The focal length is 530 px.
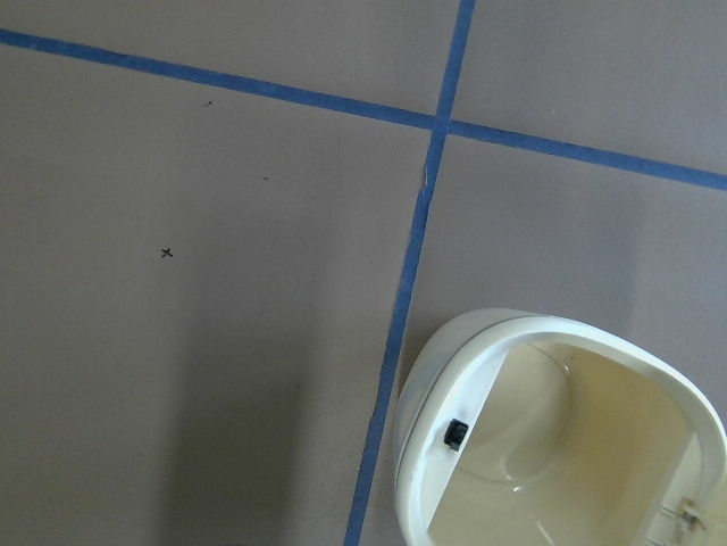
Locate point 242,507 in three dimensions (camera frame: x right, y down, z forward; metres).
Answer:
(-0.085, 0.164, 0.364)

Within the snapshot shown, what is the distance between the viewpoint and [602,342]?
22.9cm

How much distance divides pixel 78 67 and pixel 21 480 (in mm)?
291

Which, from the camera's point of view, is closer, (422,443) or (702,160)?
(422,443)

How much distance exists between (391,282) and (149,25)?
24.5 centimetres

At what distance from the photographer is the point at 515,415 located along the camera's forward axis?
35.5 cm

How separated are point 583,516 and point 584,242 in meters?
0.180

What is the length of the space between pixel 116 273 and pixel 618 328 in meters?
0.348

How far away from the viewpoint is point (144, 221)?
36.4cm

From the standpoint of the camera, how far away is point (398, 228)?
1.184 ft

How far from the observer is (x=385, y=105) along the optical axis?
0.360 metres

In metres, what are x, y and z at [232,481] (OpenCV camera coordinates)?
(-0.092, 0.146, 0.364)

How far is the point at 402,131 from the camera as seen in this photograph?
0.360 meters

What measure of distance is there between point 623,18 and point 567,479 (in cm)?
31.4

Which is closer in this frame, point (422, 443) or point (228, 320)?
point (422, 443)

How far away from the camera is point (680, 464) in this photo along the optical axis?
0.770 ft

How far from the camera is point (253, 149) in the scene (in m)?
0.362

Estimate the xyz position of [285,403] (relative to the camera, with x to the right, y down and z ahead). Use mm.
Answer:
(-55, 91, 363)

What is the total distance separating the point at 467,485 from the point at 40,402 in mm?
301

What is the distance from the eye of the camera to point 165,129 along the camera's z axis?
363 mm
